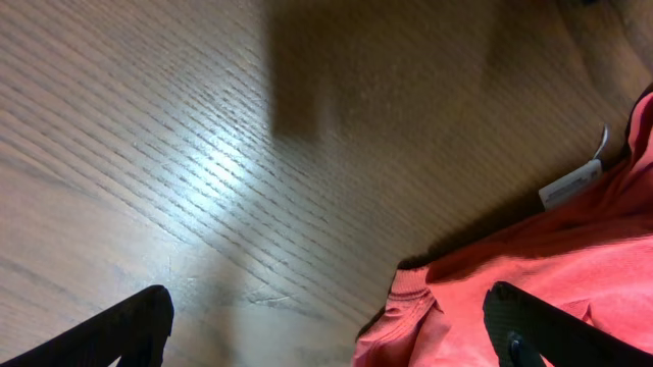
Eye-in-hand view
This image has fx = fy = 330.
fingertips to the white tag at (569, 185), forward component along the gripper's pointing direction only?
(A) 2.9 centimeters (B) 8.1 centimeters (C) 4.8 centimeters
B

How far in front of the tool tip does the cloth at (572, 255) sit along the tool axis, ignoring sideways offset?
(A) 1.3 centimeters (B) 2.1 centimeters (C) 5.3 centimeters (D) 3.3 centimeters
C

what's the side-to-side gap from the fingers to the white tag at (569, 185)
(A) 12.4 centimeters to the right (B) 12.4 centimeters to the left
A

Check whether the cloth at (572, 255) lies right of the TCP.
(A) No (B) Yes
B

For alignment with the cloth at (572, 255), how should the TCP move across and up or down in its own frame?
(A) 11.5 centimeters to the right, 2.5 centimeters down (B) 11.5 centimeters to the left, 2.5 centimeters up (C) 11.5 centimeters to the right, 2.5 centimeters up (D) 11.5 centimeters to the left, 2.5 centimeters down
A

